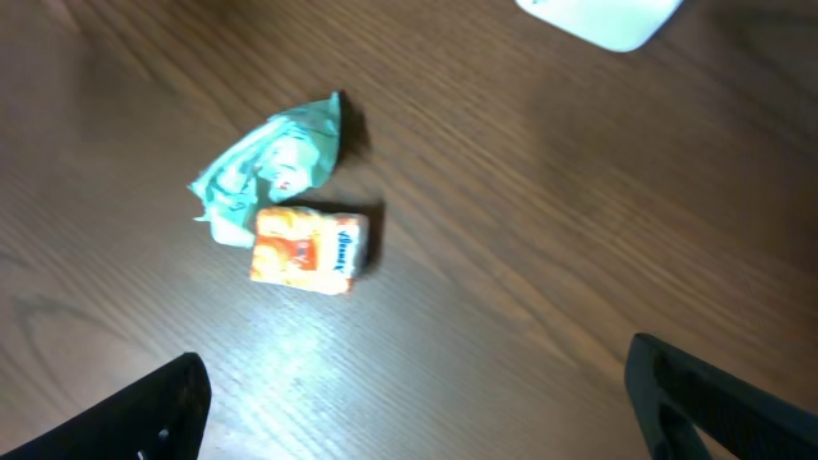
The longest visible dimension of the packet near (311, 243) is seven centimetres.
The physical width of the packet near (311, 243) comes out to five centimetres.
